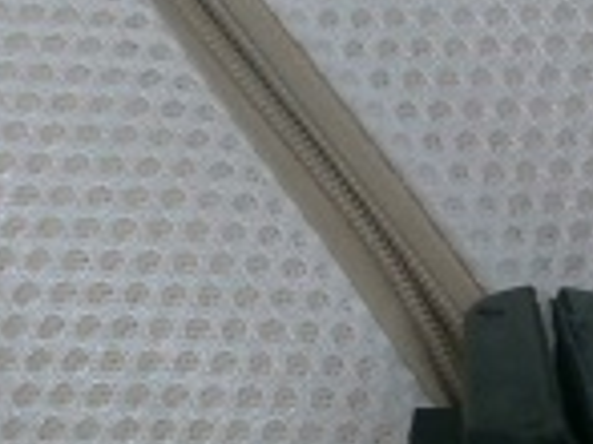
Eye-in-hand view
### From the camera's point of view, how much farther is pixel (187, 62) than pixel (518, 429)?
1.7 inches

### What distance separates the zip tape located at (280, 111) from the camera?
4.2 inches

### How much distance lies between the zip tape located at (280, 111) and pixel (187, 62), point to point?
0.5 inches

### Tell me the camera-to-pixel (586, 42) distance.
4.0 inches

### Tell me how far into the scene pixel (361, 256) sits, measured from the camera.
4.0 inches

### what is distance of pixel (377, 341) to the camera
3.8 inches

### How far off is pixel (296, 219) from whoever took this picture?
4.1 inches

